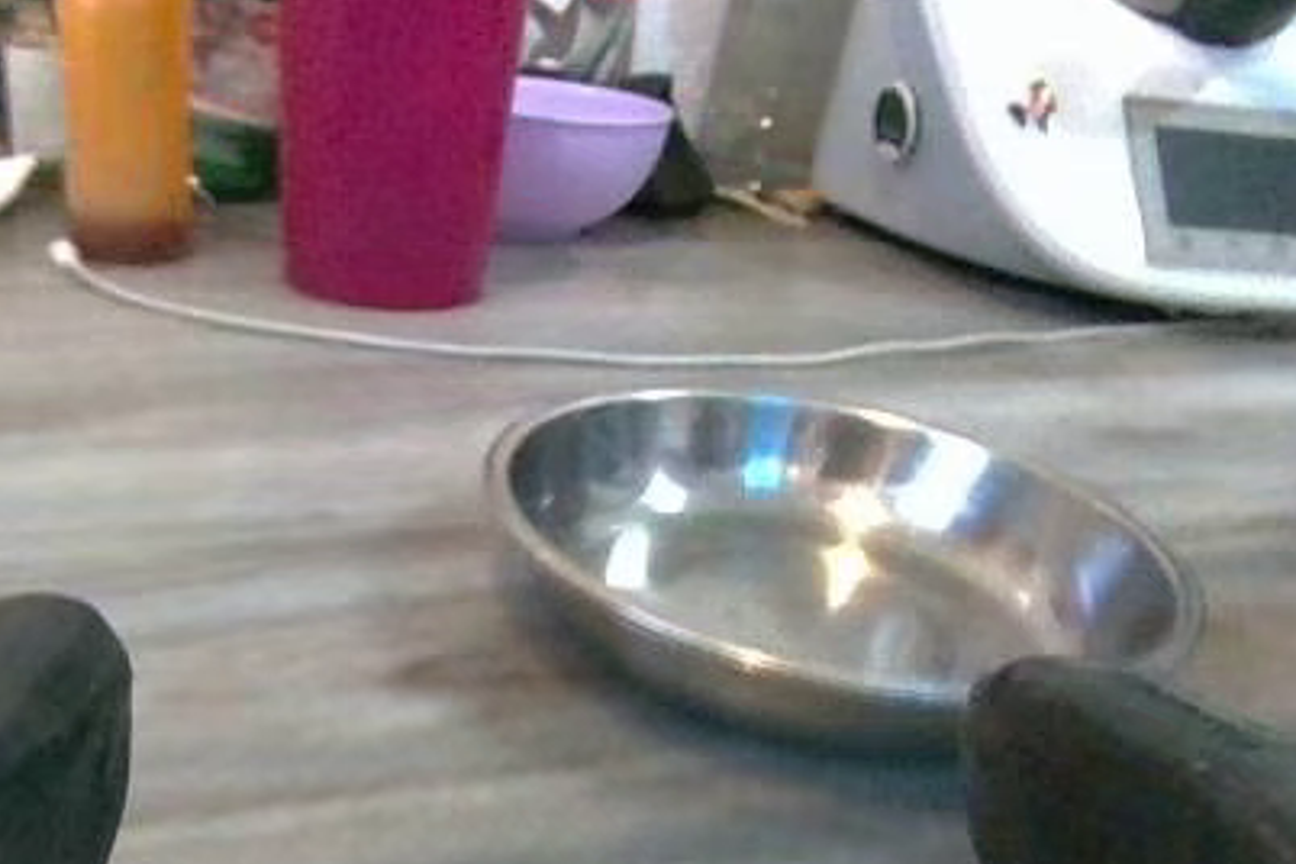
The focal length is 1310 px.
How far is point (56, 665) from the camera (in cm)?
8.6
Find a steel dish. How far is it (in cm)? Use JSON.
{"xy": [839, 556], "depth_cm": 33.1}
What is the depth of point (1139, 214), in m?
0.59
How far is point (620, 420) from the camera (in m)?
0.34
